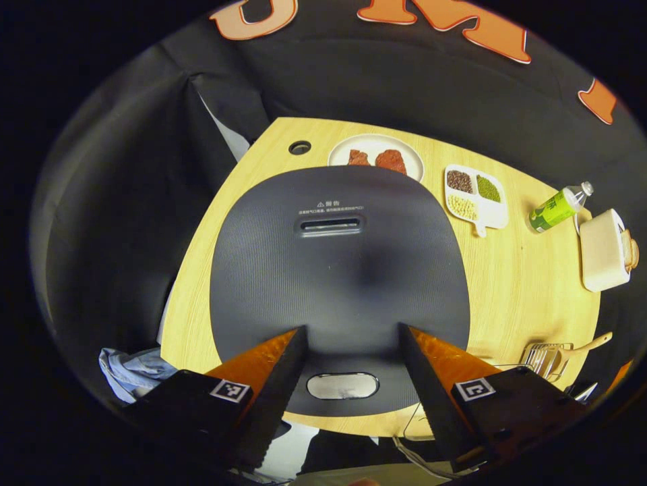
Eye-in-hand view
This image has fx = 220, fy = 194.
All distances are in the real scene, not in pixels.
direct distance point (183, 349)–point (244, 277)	34.7 centimeters.
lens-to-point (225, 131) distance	79.8 centimeters.
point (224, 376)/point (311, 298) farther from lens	Point (311, 298).
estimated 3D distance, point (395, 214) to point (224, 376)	17.5 centimeters.
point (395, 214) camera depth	17.0 centimeters.
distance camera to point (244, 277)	16.4 centimeters.
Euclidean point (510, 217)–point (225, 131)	111.3 centimeters.
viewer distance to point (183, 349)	32.0 centimeters.
